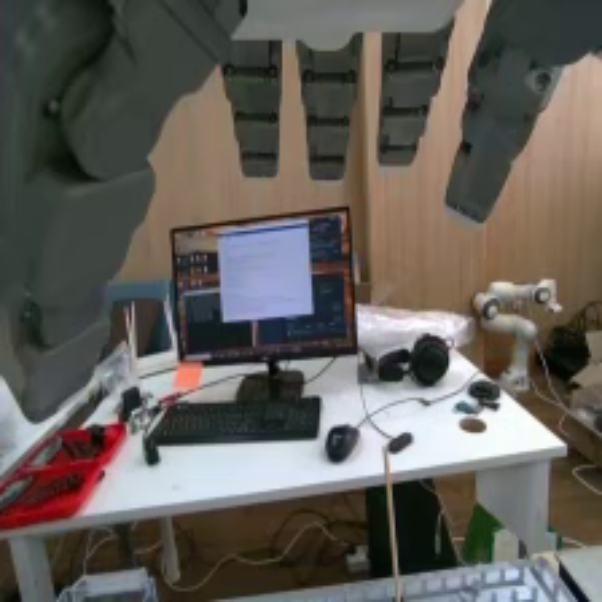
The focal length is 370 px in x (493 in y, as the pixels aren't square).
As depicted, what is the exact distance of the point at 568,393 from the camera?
2401 mm

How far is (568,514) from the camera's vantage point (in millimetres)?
1578

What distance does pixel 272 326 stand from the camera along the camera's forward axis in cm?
105.6

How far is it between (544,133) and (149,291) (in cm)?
280.1

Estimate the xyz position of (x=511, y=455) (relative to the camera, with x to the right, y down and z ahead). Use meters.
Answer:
(0.419, 0.238, 0.739)

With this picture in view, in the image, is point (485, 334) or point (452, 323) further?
point (485, 334)

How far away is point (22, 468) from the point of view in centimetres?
83.2

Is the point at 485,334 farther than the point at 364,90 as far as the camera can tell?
Yes

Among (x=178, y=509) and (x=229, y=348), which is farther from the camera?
(x=229, y=348)

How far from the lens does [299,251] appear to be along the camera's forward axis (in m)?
1.041

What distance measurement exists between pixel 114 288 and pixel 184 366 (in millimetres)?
1701

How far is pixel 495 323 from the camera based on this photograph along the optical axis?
2338mm

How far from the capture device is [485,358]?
106.73 inches

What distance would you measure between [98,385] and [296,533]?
94.8 centimetres

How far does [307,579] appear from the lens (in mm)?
1429

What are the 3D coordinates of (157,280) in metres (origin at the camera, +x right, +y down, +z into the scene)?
(-1.022, -0.098, 2.545)

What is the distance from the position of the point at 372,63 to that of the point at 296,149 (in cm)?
63.5

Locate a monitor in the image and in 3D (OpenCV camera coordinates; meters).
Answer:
[264, 286], at (-0.114, -0.029, 1.055)
